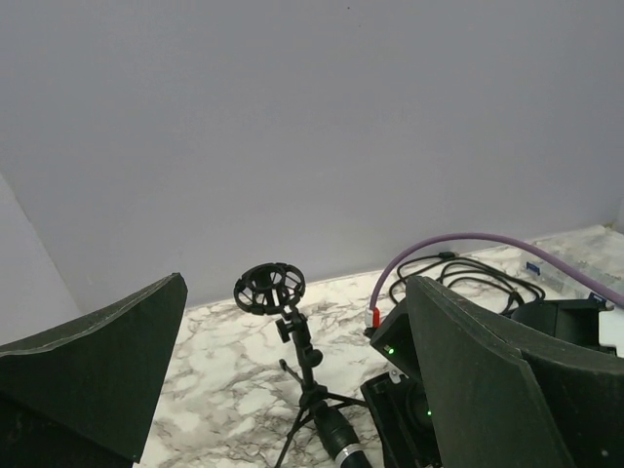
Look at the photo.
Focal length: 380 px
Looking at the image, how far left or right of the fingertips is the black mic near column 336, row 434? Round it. 3 cm right, approximately.
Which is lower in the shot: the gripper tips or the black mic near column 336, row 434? In the shot, the black mic near column 336, row 434 appears lower than the gripper tips.
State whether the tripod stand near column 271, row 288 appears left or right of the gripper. Looks like left.
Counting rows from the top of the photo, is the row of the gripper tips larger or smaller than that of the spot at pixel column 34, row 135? The row number is larger for the gripper tips.
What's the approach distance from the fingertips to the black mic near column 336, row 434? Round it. Still 3 cm.
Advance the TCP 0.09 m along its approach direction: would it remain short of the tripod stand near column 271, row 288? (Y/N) Y
